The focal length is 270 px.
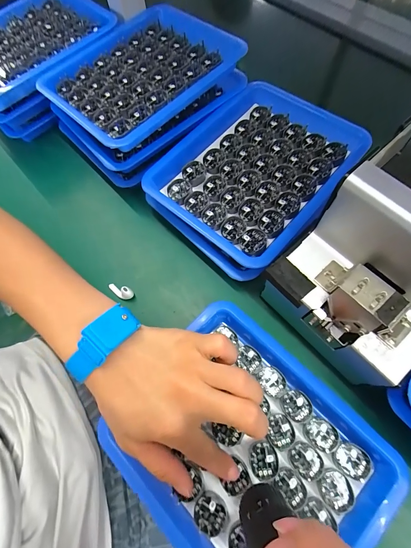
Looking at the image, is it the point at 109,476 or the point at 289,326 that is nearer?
the point at 289,326

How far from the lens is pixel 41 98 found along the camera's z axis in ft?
1.185

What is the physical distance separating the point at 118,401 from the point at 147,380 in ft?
0.083

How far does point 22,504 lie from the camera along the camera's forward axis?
280mm

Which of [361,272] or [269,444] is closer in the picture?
[361,272]

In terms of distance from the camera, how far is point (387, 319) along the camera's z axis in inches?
7.36

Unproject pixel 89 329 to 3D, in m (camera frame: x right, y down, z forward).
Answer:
(-0.085, 0.041, 0.203)

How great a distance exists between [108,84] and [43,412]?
0.414 m

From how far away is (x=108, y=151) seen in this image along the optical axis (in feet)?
1.101

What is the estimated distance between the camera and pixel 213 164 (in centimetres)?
32.5

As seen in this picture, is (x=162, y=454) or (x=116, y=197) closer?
(x=162, y=454)

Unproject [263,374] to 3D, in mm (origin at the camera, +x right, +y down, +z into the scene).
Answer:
(56, 97, 266)

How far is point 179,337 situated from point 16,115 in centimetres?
39.3

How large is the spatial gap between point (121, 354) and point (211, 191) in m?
0.197

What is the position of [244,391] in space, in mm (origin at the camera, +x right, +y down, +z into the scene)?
(28, 85, 201)

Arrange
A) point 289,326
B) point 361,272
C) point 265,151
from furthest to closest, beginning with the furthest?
point 265,151 → point 289,326 → point 361,272

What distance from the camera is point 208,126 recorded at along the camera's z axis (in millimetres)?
336

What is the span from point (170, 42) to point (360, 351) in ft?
1.387

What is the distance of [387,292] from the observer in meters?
0.193

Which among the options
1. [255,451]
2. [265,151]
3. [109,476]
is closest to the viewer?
[255,451]

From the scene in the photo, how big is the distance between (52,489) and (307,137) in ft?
1.603

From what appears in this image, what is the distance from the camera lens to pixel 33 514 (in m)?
0.280

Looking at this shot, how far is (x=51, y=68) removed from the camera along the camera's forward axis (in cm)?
34.5
